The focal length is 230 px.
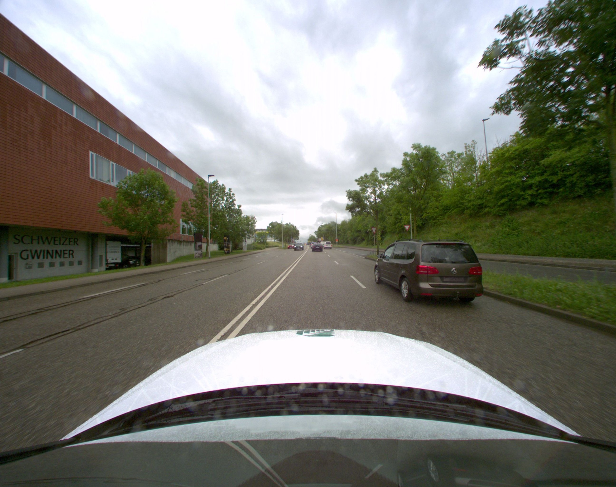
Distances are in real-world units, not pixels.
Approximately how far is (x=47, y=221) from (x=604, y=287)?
29.5 meters

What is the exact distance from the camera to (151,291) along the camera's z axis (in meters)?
8.66

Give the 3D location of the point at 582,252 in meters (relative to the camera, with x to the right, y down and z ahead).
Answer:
(13.58, 0.52, 11.57)

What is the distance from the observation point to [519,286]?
6.14 metres

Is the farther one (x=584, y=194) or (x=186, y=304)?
(x=584, y=194)

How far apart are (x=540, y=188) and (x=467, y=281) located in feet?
59.8

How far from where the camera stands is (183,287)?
30.7 ft

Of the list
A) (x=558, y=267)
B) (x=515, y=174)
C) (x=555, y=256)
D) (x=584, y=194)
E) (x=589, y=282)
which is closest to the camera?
(x=589, y=282)

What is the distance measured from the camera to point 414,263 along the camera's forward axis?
552 cm

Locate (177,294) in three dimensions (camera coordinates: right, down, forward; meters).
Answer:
(-4.58, 1.75, 7.83)

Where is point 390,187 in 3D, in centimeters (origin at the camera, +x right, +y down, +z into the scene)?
(498, -339, 1461)

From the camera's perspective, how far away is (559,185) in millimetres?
15396

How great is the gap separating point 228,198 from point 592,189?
34275 millimetres

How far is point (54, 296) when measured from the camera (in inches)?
333

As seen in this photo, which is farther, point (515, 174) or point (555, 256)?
point (515, 174)

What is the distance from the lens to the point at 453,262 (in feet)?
17.9

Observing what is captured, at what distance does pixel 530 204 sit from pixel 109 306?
81.0ft

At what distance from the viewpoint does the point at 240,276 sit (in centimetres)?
1194

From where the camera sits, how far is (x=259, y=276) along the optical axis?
11395mm

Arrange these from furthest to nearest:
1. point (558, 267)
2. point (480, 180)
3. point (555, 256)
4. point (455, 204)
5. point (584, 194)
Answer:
point (455, 204), point (480, 180), point (584, 194), point (555, 256), point (558, 267)

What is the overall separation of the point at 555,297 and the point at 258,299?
699 centimetres

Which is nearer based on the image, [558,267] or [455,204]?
[558,267]

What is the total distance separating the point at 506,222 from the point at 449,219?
26.2ft
